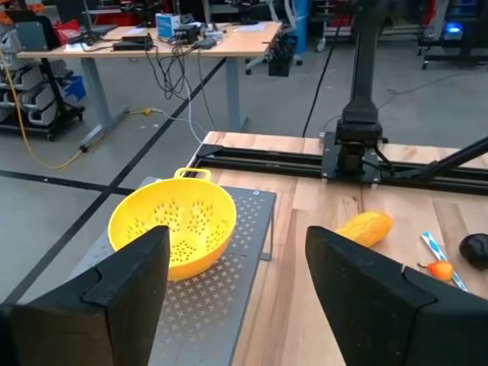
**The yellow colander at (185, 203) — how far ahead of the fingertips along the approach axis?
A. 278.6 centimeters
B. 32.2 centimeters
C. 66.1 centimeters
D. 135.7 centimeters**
B

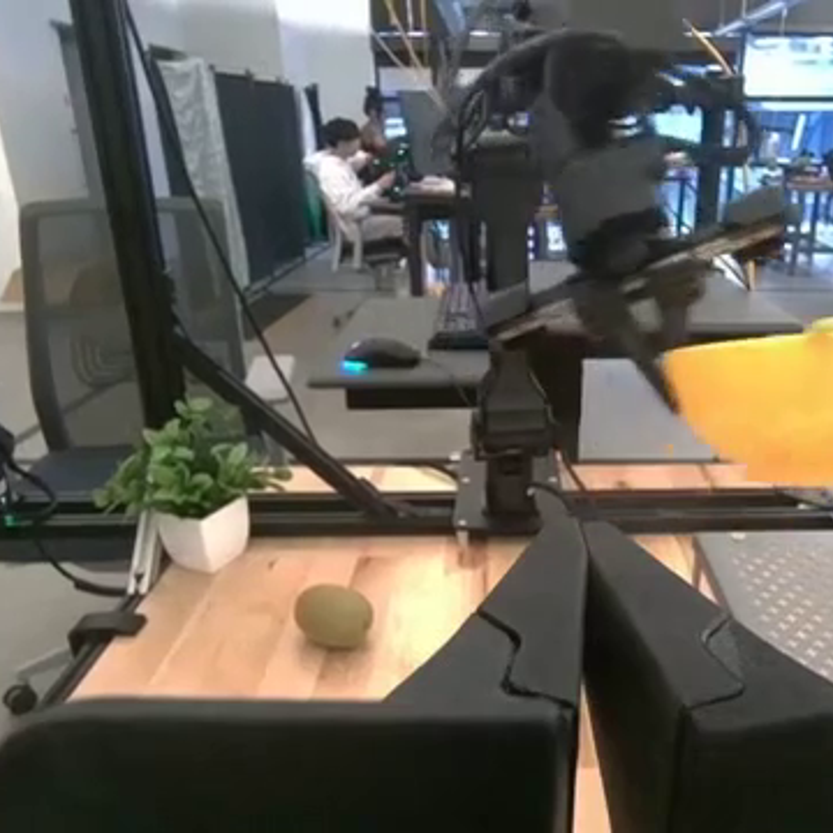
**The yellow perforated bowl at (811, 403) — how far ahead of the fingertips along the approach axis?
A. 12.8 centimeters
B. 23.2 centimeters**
B

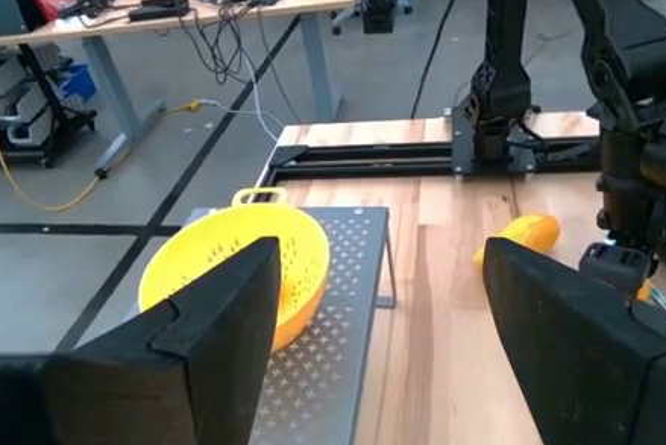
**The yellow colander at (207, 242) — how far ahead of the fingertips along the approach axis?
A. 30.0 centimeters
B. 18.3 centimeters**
A

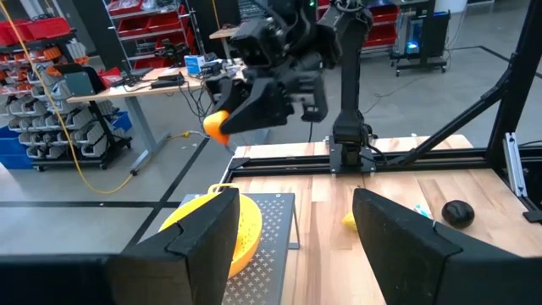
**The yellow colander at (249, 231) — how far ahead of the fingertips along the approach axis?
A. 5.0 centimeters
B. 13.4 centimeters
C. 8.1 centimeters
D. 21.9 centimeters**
D

